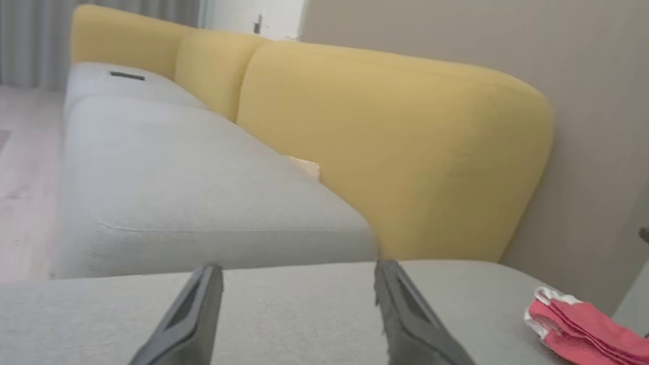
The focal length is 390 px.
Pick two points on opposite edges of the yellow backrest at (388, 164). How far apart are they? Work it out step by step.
Actual span ~ 42.4 cm
Edges: (378, 239), (405, 56)
Span in the image = sqrt((405 - 378)**2 + (239 - 56)**2) = 185 px
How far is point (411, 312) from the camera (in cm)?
8.5
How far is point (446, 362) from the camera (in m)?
0.072
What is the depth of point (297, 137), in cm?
117.7
